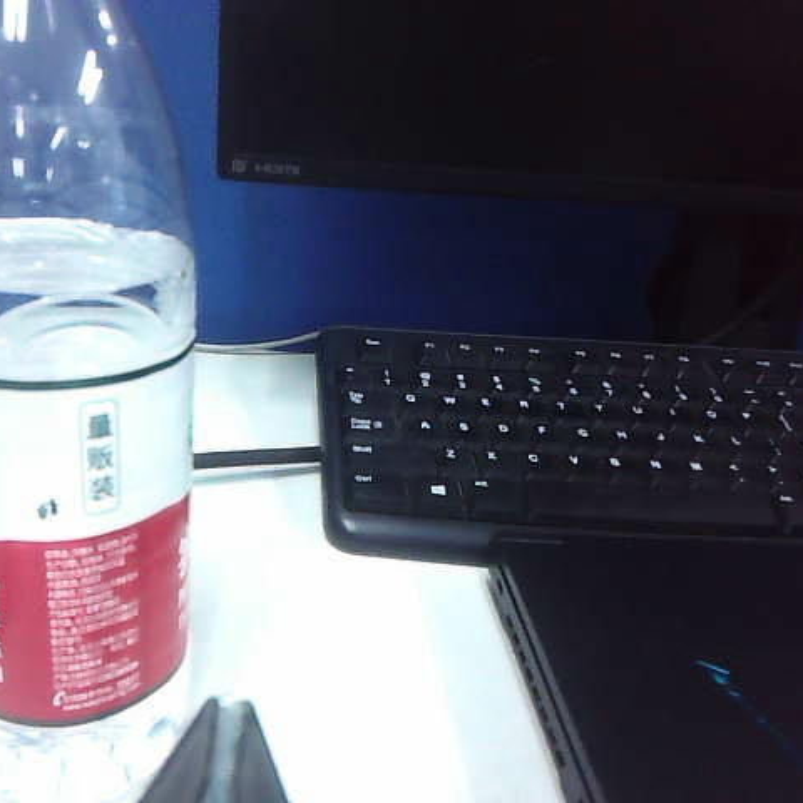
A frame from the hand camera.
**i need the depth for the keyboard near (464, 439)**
Approximately 35 centimeters

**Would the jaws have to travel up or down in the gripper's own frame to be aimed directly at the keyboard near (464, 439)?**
Down

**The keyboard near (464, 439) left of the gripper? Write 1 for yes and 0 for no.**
0

